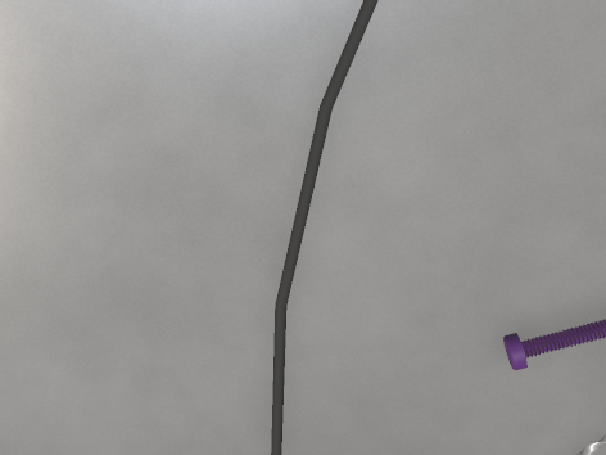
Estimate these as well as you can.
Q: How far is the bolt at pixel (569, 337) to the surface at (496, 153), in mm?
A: about 67 mm
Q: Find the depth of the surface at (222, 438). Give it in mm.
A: about 321 mm
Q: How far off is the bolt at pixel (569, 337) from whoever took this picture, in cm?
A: about 29.9 cm
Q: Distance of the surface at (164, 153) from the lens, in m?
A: about 0.267 m
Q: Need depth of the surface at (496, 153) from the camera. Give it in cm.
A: about 27.5 cm
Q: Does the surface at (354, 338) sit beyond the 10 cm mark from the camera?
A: yes
